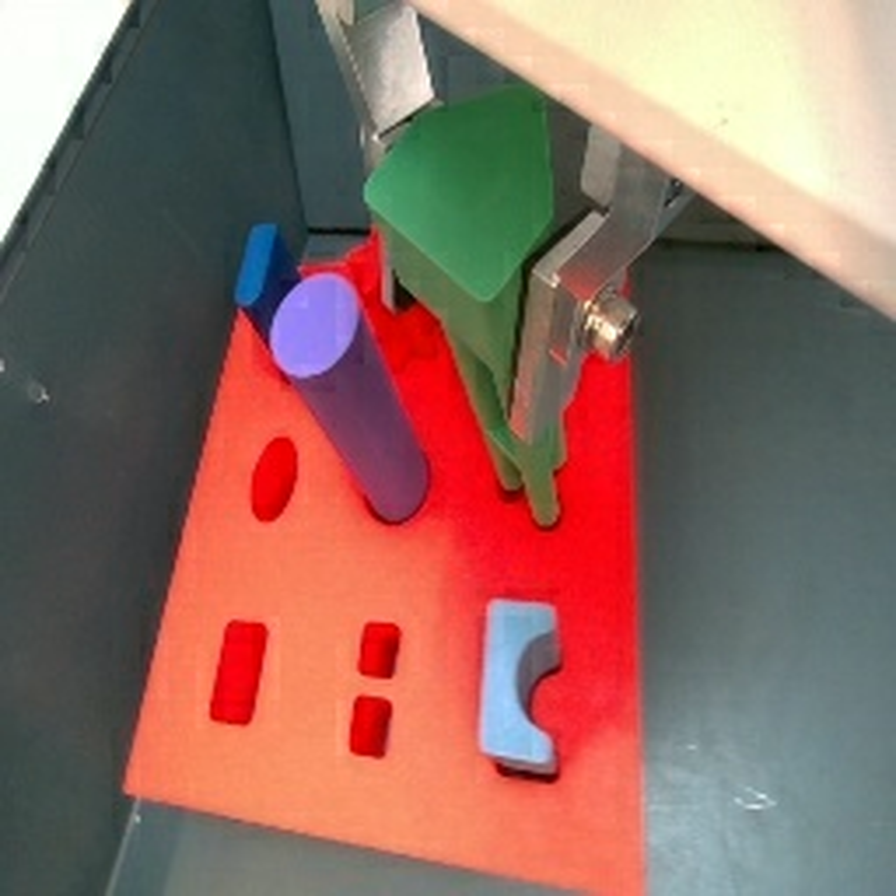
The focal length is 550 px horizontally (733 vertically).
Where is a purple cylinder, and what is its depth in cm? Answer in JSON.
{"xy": [323, 341], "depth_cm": 18.6}
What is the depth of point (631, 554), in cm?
23.7
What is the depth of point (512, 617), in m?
0.190
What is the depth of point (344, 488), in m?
0.281
